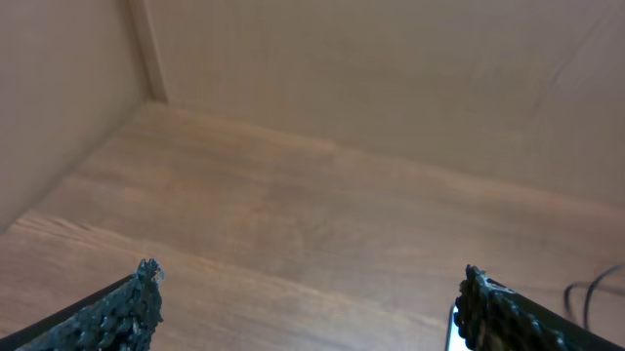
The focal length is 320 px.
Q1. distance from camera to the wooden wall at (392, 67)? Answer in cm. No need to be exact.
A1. 62 cm.

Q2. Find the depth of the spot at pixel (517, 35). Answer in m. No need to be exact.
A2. 0.54 m from the camera.

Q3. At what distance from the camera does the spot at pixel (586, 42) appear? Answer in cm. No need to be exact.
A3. 52 cm from the camera.

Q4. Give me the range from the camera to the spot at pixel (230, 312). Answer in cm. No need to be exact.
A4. The camera is 47 cm from the spot at pixel (230, 312).

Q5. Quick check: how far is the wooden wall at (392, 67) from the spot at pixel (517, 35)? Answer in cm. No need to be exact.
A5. Just about 21 cm.

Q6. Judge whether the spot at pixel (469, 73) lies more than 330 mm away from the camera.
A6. Yes

